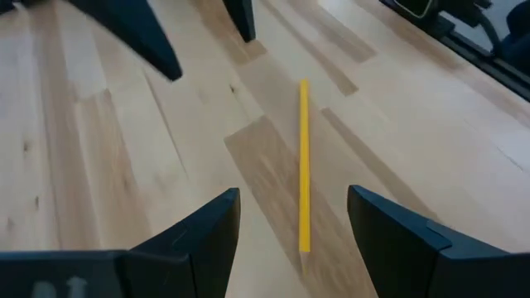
hand-cam up/down offset from the gripper's centerline to the yellow pencil at [304, 240] - down by 2.7 in
hand lateral shift for the yellow pencil at [304, 240] - right by 0.6 in
fingertips to the yellow pencil at [304, 240] along approach axis - 2.4 in
